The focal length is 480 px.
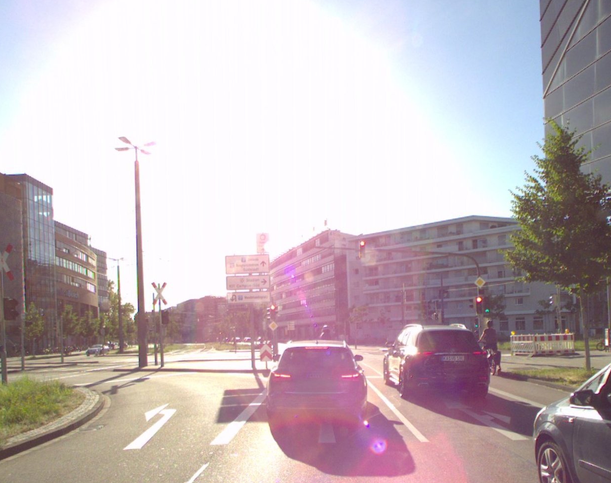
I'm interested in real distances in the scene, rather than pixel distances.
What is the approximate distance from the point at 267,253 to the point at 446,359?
12560 mm

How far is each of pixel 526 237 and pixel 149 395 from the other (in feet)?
39.1

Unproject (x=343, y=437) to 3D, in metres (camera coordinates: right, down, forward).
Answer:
(0.59, 3.02, 7.15)

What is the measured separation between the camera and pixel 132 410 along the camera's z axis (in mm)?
10518

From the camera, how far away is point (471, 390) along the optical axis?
1104 centimetres

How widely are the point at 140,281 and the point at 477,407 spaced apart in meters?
21.9

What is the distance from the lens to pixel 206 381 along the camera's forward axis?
16132mm

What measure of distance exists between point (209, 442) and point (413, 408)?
4668 millimetres

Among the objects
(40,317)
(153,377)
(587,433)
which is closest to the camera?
(587,433)

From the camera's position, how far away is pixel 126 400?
12.3 meters

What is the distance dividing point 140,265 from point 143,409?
17.8 m

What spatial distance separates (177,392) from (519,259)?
433 inches

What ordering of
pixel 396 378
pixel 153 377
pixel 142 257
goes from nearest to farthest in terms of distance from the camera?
pixel 396 378 → pixel 153 377 → pixel 142 257

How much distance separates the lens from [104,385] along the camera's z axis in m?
16.4

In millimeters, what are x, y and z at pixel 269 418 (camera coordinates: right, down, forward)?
(-662, 3199, 8449)

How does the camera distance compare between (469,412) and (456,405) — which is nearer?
(469,412)

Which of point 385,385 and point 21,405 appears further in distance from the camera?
point 385,385

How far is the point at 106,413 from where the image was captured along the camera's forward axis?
10395mm

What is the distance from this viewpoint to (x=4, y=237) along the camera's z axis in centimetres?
7352

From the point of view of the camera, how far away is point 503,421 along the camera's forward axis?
8.19 metres

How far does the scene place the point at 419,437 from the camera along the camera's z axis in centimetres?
675

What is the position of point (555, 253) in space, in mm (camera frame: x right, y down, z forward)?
(6802, 355, 13125)

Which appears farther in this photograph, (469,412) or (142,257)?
(142,257)
